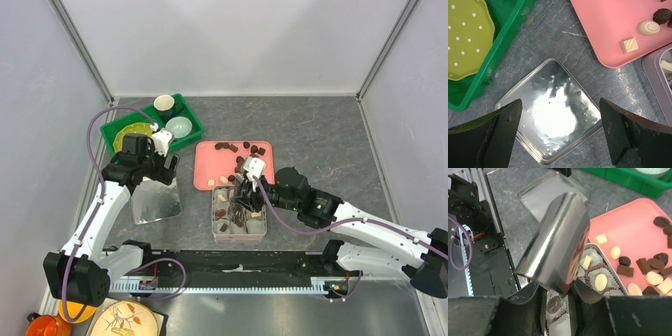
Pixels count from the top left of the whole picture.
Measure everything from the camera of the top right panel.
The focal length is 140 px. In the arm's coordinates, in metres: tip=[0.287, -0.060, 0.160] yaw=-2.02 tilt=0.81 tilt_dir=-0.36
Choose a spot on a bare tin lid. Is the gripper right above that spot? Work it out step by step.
Bare tin lid: at (553, 147)
Where the gripper would land: (567, 88)
Offset right in the image ≈ -0.034 m
Offset up in the image ≈ -0.139 m
Image right, in the arm's axes = (cos(yaw), sin(yaw)) = (cos(-2.02), sin(-2.02)) = (-0.434, -0.901)
Image up, in the arm's axes = (-sin(yaw), cos(yaw)) = (0.901, -0.434)
Move = offset right · image right + offset up · image up = -0.034 · (-0.434, -0.901) + (-0.139) · (0.901, -0.434) = (-0.110, 0.091) m
Goal = tip + move = (0.287, -0.060) + (-0.110, 0.091) = (0.177, 0.031) m
Length of the move = √((-0.110)² + 0.091²) = 0.143 m
Lined up (within 0.02 m)? 0.143 ≥ 0.02, so no
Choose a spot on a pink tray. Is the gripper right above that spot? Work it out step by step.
Pink tray: at (605, 31)
Where the gripper would land: (567, 88)
Offset right in the image ≈ 0.078 m
Offset up in the image ≈ 0.114 m
Image right, in the arm's axes = (cos(yaw), sin(yaw)) = (cos(-2.02), sin(-2.02)) = (-0.434, -0.901)
Image up, in the arm's axes = (-sin(yaw), cos(yaw)) = (0.901, -0.434)
Move = offset right · image right + offset up · image up = 0.078 · (-0.434, -0.901) + 0.114 · (0.901, -0.434) = (0.069, -0.120) m
Goal = tip + move = (0.287, -0.060) + (0.069, -0.120) = (0.356, -0.180) m
Length of the move = √(0.069² + (-0.120)²) = 0.138 m
Lined up (within 0.02 m)? 0.138 ≥ 0.02, so no
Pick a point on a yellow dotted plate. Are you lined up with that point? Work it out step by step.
Yellow dotted plate: at (465, 38)
Where the gripper would land: (567, 88)
Offset right in the image ≈ -0.217 m
Offset up in the image ≈ 0.107 m
Image right, in the arm's axes = (cos(yaw), sin(yaw)) = (cos(-2.02), sin(-2.02)) = (-0.434, -0.901)
Image up, in the arm's axes = (-sin(yaw), cos(yaw)) = (0.901, -0.434)
Move = offset right · image right + offset up · image up = -0.217 · (-0.434, -0.901) + 0.107 · (0.901, -0.434) = (0.191, 0.149) m
Goal = tip + move = (0.287, -0.060) + (0.191, 0.149) = (0.478, 0.089) m
Length of the move = √(0.191² + 0.149²) = 0.242 m
Lined up (within 0.02 m)? 0.242 ≥ 0.02, so no
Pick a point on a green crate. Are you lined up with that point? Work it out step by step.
Green crate: at (500, 55)
Where the gripper would land: (567, 88)
Offset right in the image ≈ -0.135 m
Offset up in the image ≈ 0.068 m
Image right, in the arm's axes = (cos(yaw), sin(yaw)) = (cos(-2.02), sin(-2.02)) = (-0.434, -0.901)
Image up, in the arm's axes = (-sin(yaw), cos(yaw)) = (0.901, -0.434)
Move = offset right · image right + offset up · image up = -0.135 · (-0.434, -0.901) + 0.068 · (0.901, -0.434) = (0.120, 0.092) m
Goal = tip + move = (0.287, -0.060) + (0.120, 0.092) = (0.407, 0.032) m
Length of the move = √(0.120² + 0.092²) = 0.151 m
Lined up (within 0.02 m)? 0.151 ≥ 0.02, so no
